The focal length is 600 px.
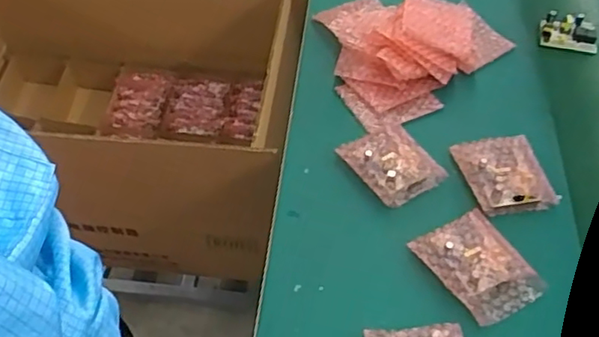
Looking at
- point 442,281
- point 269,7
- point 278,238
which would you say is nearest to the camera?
point 442,281

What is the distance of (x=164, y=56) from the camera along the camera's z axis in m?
1.188

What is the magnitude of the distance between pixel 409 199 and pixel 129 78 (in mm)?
702

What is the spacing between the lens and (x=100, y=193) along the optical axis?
2.993 ft

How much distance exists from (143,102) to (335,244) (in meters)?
0.628

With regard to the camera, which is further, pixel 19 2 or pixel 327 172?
pixel 19 2

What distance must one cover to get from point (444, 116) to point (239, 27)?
1.579 feet

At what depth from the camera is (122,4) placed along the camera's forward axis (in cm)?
112.0

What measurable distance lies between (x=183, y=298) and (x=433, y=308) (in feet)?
3.081

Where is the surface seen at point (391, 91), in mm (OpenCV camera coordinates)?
(130, -108, 837)

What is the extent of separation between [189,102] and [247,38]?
0.168 meters

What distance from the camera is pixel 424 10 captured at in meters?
0.858

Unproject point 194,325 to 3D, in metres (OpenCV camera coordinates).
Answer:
(-0.256, 0.382, 1.453)

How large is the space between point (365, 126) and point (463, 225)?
0.688 feet

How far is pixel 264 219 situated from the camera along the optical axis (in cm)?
92.2

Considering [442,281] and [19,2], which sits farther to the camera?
[19,2]

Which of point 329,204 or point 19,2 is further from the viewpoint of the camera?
point 19,2

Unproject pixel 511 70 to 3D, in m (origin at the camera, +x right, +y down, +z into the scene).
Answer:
(0.313, -0.146, 0.884)

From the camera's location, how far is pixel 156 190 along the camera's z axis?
897 mm

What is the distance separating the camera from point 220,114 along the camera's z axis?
1.146 meters

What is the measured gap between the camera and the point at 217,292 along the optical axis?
145.0 centimetres

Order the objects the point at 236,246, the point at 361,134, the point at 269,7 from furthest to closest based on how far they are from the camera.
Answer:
the point at 269,7, the point at 236,246, the point at 361,134

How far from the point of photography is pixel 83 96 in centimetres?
132.0
